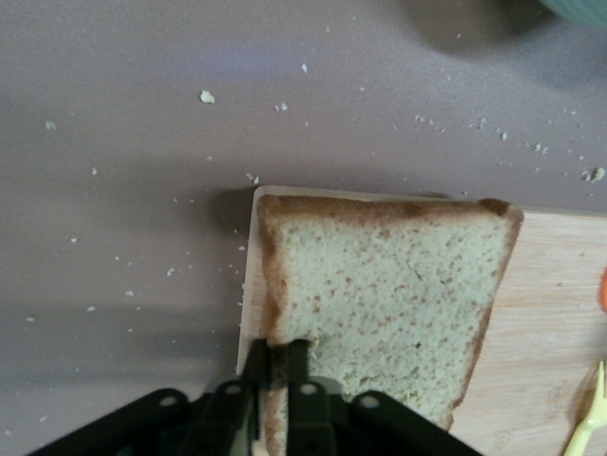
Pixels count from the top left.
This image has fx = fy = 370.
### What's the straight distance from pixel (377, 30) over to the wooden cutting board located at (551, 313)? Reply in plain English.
It's about 7.3 inches.

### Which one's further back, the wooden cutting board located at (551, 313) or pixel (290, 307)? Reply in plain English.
Probably the wooden cutting board located at (551, 313).

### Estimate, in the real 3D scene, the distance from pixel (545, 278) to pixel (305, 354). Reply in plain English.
Approximately 5.8 inches.

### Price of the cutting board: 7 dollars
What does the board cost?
The board costs 7 dollars.

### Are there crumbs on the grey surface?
Yes, scattered crumbs.

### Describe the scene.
A slice of bread lies on a light wooden board, with a black gripper reaching in at its lower left edge. Crumbs are scattered over the grey surface around it. Part of a pale yellow fork-like utensil and a bit of something orange show at the right edge.

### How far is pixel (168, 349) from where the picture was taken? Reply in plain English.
6.8 inches, roughly.

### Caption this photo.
Gripper at a slice of bread

